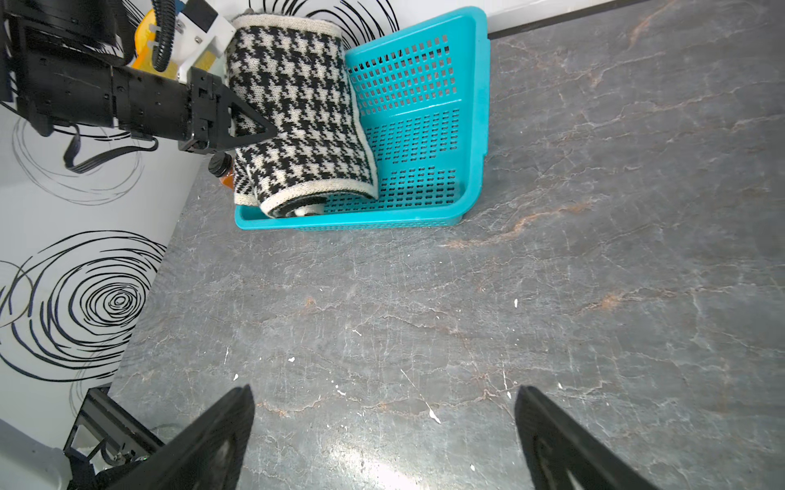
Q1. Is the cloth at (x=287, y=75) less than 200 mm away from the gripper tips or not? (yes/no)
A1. no

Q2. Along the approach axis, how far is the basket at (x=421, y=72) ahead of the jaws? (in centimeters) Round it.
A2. Something like 41 cm.

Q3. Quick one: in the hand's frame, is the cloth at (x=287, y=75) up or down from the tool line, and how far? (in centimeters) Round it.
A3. The TCP, moving up or down in the gripper's own frame to center on the cloth at (x=287, y=75), needs to go 11 cm up.

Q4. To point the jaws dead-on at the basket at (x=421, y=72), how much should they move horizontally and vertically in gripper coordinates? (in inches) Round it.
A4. To center the basket at (x=421, y=72) on the tool axis, the gripper moves 2 in to the right and 5 in up.

